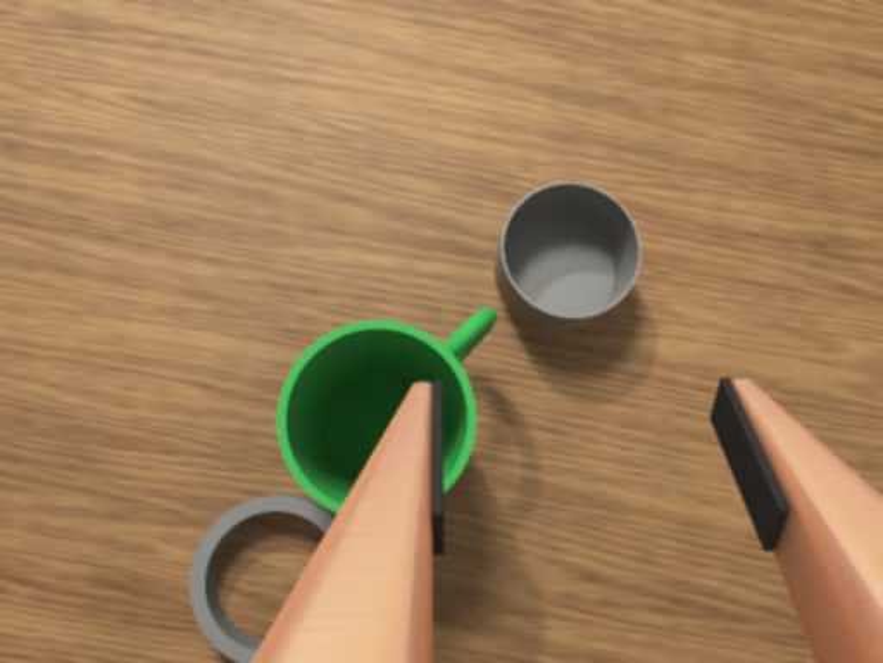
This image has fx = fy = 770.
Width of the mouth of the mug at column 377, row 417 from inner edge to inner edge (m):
0.084 m
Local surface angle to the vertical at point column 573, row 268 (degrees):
90°
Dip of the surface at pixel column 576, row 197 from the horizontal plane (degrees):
89°
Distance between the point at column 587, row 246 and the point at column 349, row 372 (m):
0.174 m
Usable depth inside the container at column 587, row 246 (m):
0.048 m
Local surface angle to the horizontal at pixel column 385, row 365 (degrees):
82°
